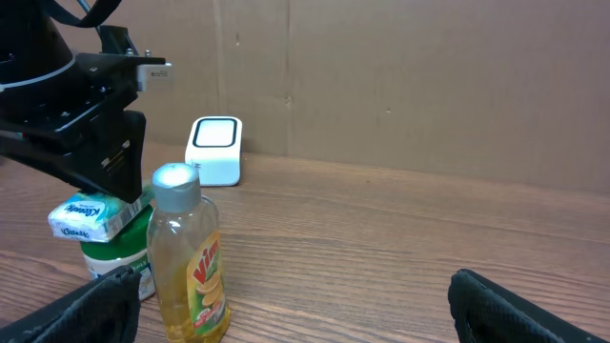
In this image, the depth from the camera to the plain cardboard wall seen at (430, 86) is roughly 54.1 centimeters.
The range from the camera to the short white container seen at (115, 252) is 26.9 centimeters.
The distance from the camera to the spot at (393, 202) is 49.7 centimeters.
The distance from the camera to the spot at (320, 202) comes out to 49.0 centimeters.
